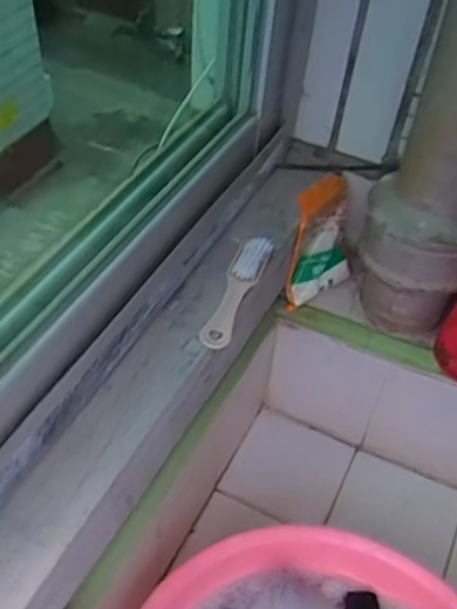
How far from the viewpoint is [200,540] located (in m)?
0.848

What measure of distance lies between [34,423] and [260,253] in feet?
1.078

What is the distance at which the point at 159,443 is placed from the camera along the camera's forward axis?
62.0cm

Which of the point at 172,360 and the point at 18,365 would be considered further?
the point at 172,360

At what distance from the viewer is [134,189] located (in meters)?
0.653

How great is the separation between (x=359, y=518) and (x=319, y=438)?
0.126 m

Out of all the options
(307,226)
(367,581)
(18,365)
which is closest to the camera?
(18,365)

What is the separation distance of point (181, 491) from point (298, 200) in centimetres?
40.9

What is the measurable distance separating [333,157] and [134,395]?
1.492ft

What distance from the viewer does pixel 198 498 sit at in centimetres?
89.0

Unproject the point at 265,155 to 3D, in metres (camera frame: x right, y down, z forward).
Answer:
(0.044, -0.181, 0.842)

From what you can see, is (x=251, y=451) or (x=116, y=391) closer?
(x=116, y=391)

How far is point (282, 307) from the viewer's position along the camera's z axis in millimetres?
873

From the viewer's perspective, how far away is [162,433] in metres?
0.614

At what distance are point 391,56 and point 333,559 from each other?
57.3cm

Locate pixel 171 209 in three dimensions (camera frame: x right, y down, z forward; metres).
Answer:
(-0.055, -0.091, 0.651)

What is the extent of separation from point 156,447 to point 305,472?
1.308 ft

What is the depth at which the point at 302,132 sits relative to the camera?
0.891 metres

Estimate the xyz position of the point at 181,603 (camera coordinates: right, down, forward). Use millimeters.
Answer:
(-49, 312, 673)

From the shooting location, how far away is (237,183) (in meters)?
0.779

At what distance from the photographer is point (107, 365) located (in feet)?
1.973

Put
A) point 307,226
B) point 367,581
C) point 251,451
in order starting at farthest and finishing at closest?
1. point 251,451
2. point 307,226
3. point 367,581
